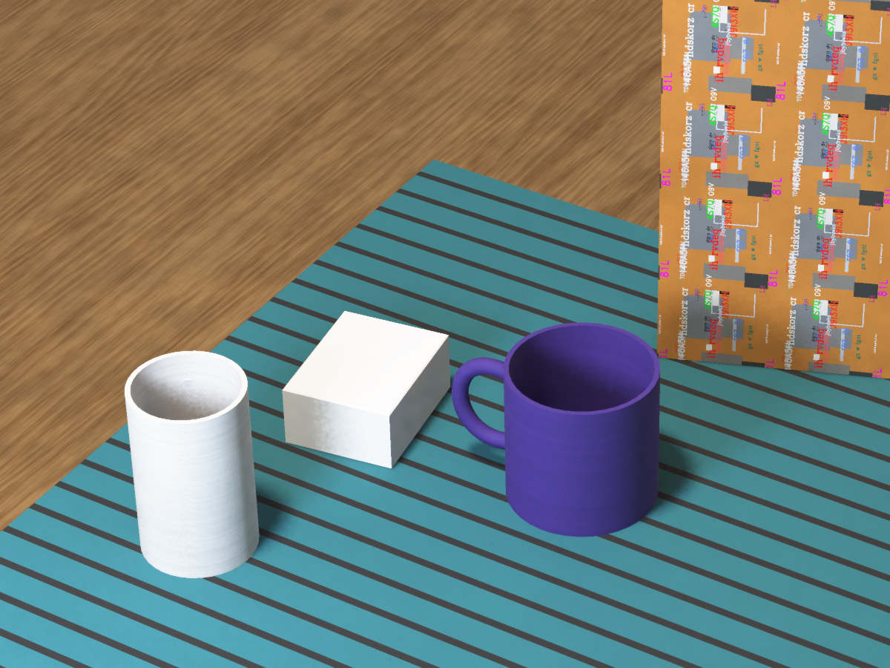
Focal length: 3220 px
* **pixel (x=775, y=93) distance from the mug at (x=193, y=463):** 0.4 m
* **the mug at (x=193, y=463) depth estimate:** 1.8 m
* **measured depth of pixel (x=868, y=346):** 1.9 m
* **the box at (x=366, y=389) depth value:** 1.9 m
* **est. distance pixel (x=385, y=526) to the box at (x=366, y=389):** 0.1 m
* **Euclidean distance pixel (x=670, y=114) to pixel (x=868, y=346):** 0.2 m
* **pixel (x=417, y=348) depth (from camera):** 1.9 m
